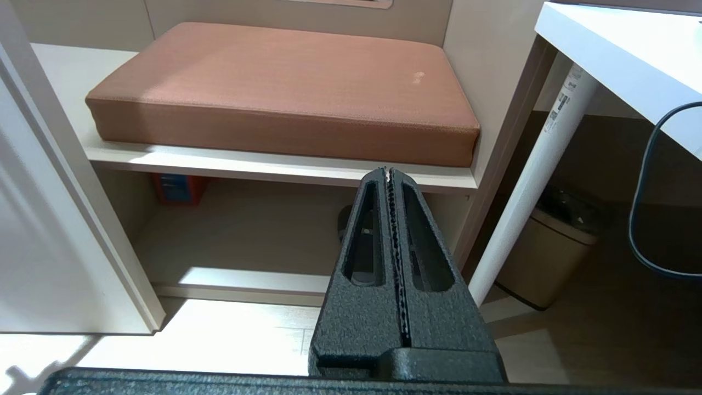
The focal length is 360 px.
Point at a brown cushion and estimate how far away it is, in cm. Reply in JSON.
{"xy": [285, 82], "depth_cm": 66.4}
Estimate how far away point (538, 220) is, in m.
0.795
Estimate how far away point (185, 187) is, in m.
0.976
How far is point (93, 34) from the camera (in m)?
0.925
